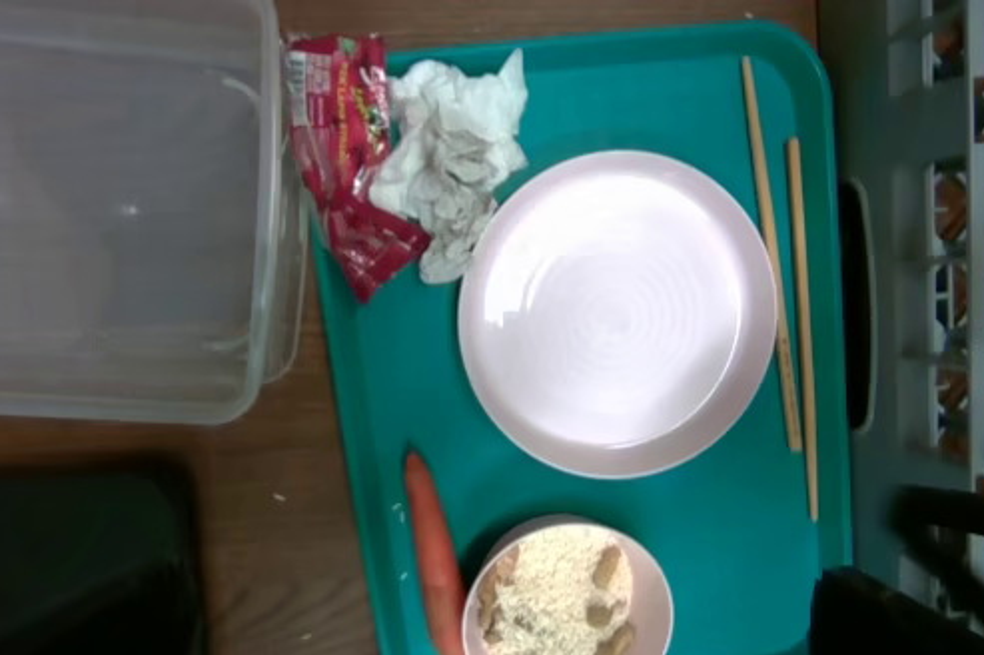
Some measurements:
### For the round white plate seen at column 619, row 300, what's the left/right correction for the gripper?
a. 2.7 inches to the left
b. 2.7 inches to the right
b.

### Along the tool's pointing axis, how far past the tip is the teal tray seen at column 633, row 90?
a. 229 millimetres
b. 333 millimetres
b.

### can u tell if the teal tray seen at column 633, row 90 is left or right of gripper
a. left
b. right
b.

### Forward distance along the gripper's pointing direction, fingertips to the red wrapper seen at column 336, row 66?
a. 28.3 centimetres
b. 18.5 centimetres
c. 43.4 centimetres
a.

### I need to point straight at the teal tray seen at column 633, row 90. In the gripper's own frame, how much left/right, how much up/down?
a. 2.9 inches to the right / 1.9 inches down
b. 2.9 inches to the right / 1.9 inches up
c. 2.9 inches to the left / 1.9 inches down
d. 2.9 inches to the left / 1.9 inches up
b.

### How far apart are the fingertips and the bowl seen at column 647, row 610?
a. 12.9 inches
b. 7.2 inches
a.

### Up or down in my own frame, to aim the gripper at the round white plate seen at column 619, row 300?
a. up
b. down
b.

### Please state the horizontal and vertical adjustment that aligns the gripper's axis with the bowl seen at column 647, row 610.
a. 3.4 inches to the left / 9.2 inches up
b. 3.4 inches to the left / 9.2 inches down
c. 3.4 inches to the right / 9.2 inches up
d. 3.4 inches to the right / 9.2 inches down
d.

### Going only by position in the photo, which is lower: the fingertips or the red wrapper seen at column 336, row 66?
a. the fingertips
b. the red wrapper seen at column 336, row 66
a.

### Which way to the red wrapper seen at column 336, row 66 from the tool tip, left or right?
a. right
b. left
b.

